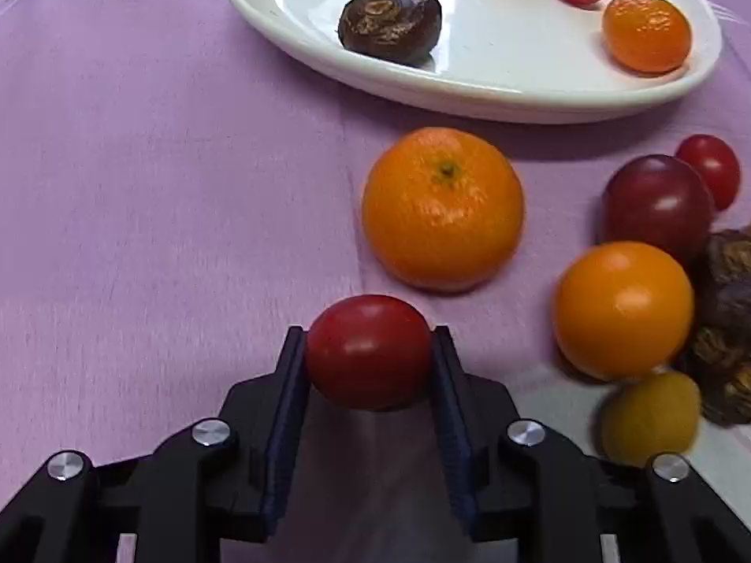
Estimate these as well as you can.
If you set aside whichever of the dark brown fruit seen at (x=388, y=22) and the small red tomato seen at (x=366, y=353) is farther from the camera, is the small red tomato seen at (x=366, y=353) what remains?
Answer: yes
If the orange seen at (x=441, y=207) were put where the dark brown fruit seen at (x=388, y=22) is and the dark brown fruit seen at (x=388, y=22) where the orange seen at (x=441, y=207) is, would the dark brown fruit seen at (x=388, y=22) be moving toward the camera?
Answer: yes
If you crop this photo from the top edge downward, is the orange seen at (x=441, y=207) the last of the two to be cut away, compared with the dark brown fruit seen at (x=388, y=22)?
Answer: yes
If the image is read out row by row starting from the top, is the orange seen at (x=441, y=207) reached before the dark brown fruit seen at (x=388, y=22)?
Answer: no
